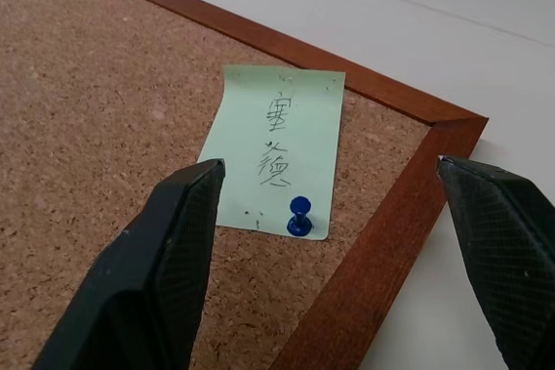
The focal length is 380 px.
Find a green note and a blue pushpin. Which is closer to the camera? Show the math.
Green note: at (275, 128), depth ≈ 15.7 cm
Blue pushpin: at (299, 226), depth ≈ 12.4 cm
Depths: 12.4 < 15.7
Closer to the camera: blue pushpin
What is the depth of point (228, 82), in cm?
17.6
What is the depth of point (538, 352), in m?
0.064
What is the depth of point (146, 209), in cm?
7.2
